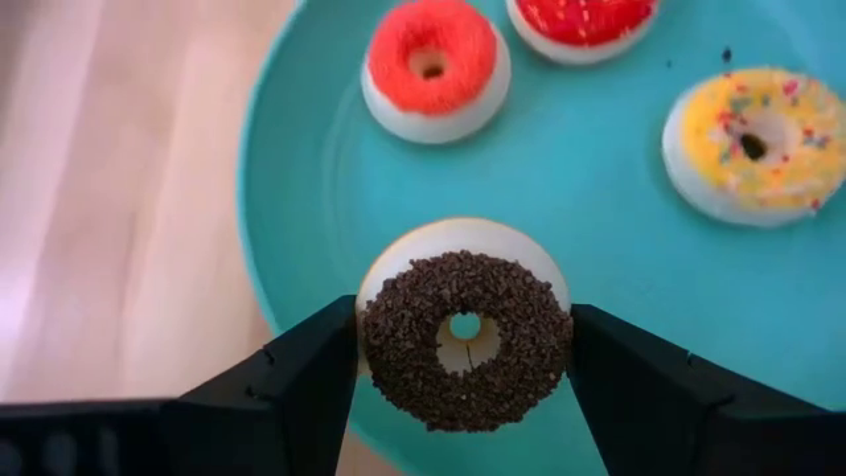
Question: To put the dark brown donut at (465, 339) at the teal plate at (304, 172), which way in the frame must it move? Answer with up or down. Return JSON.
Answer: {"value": "up"}

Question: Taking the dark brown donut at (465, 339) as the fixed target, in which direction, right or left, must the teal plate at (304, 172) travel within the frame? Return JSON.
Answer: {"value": "right"}

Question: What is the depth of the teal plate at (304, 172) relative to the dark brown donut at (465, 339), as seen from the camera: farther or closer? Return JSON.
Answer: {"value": "farther"}

